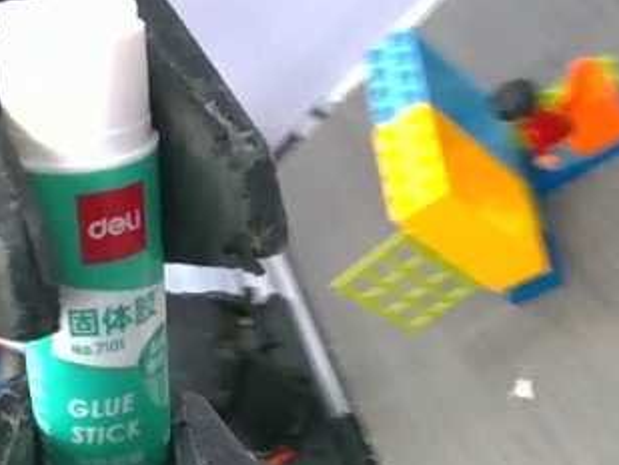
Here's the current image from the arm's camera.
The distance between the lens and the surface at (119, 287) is 4.0 inches.
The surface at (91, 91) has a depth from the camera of 3.6 inches.
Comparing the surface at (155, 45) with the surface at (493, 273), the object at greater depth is the surface at (493, 273).
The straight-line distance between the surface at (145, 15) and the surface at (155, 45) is 0.3 inches.
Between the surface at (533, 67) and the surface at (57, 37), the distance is 21.8 inches.
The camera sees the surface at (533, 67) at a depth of 24.1 inches.
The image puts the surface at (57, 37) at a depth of 3.5 inches.
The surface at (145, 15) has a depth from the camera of 4.5 inches.
